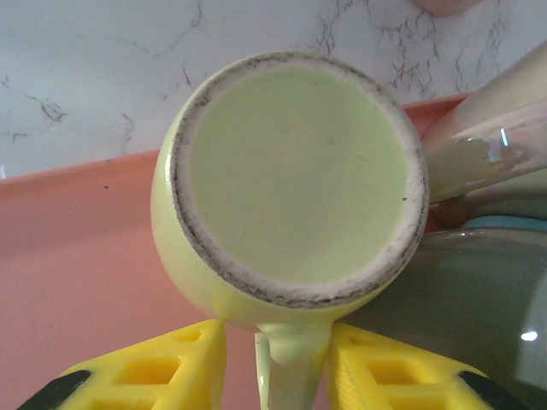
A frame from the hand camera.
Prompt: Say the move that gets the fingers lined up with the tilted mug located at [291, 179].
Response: right: 0.3 cm and up: 4.7 cm

